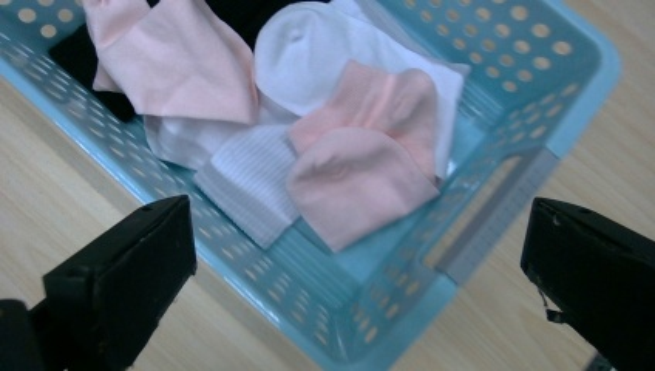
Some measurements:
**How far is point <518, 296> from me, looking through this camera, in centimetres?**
It's about 23.4 cm away.

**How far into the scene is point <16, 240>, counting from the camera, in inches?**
Maybe 8.9 in.

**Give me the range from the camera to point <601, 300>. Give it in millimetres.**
Roughly 64 mm from the viewpoint.

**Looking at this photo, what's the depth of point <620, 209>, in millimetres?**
I'd estimate 243 mm.

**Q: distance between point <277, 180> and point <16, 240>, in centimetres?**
Around 18.1 cm, point to point.

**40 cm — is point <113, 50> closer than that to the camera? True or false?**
True.

